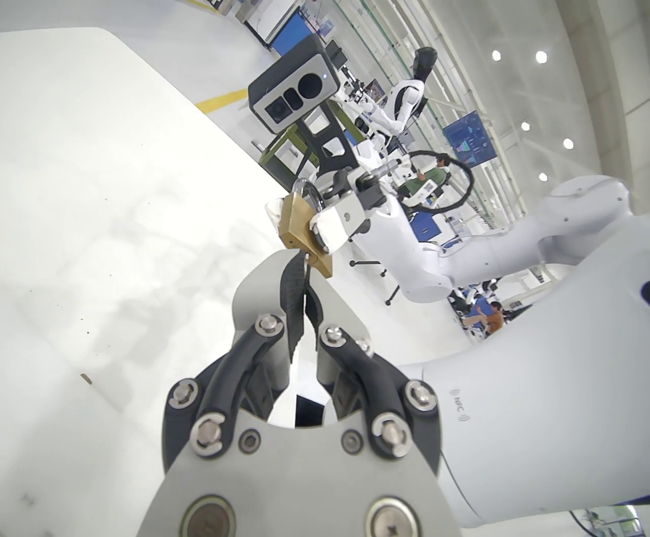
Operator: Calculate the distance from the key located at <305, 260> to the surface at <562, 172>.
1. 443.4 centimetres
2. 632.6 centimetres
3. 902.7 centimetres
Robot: 2.
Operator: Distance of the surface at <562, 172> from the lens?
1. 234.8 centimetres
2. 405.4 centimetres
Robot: 2.
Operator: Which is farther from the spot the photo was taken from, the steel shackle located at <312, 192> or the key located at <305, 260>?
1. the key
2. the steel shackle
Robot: 2.
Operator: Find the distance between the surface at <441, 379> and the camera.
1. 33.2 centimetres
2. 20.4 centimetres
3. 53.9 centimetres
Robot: 1.
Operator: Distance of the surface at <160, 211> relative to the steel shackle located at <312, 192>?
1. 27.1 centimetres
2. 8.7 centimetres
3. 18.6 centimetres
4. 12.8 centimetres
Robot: 1.
